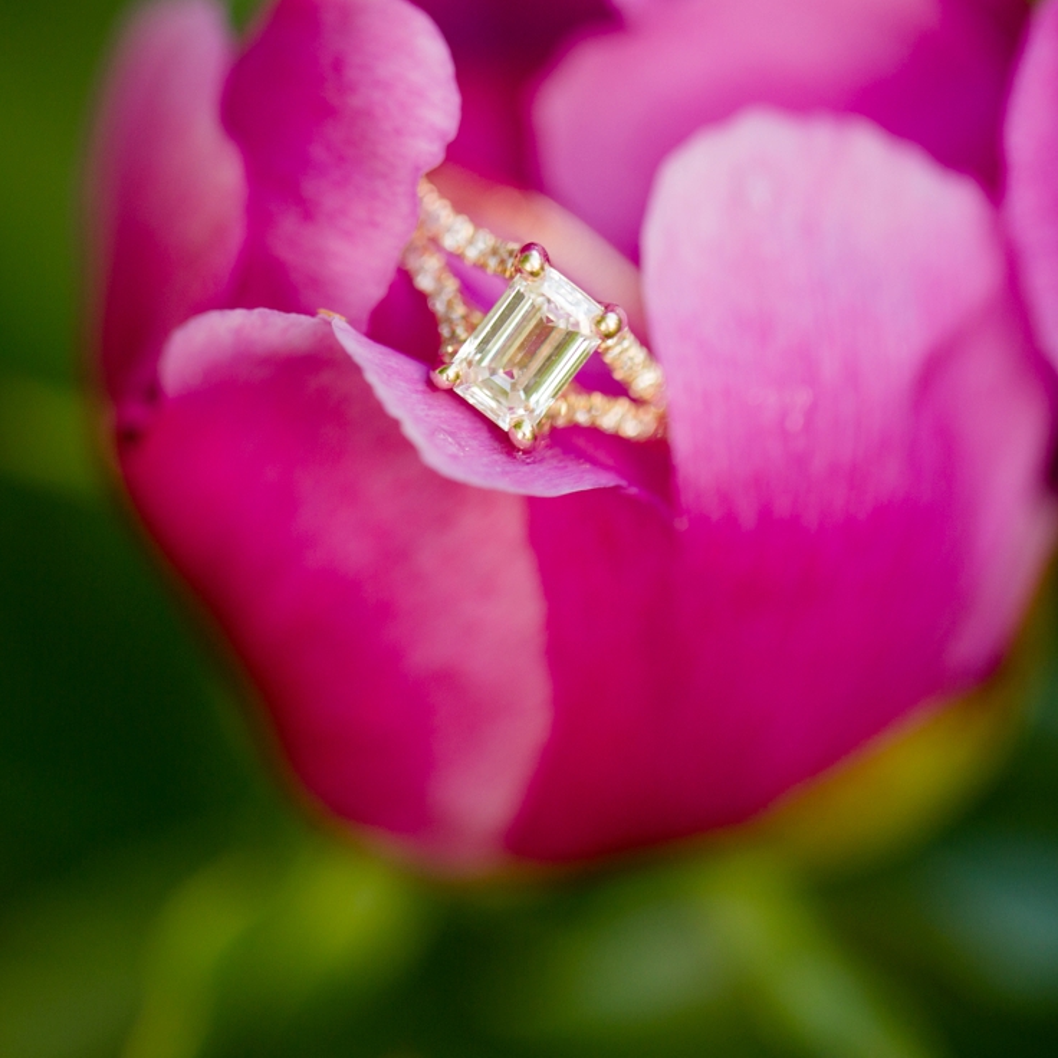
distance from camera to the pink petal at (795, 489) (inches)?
5.8
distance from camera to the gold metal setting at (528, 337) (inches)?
5.9
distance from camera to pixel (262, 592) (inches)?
6.2
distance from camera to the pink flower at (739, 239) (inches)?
5.8
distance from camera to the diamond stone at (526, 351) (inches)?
5.9
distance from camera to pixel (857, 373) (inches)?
5.9
